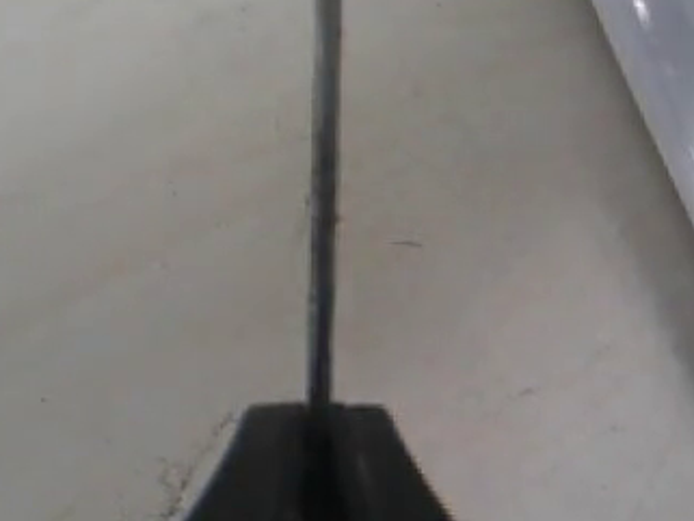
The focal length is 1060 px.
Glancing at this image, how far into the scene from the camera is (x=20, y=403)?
269 millimetres

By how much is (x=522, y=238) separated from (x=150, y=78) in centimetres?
10.0

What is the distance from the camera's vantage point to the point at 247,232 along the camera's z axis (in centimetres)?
26.3

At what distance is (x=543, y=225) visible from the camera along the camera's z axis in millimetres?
260

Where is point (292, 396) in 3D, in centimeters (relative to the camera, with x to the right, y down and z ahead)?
(-1.4, 3.4, 26.6)

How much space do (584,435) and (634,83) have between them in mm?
86

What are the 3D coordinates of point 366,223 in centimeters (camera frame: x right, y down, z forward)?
(0.5, -0.9, 26.2)

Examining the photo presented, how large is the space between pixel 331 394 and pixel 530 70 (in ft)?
0.306

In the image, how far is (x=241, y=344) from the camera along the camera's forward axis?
26.6cm

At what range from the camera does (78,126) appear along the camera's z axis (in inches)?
10.31

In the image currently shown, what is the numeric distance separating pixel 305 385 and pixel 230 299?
29 millimetres

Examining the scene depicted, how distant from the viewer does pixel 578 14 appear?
25.5cm

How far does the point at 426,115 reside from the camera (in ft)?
0.848

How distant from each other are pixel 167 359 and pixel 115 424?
0.021 m

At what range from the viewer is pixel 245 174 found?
0.858 ft

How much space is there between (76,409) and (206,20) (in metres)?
0.103

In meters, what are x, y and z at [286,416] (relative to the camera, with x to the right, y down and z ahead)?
(-0.006, 0.016, 0.113)

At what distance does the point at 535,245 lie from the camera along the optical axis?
261 millimetres
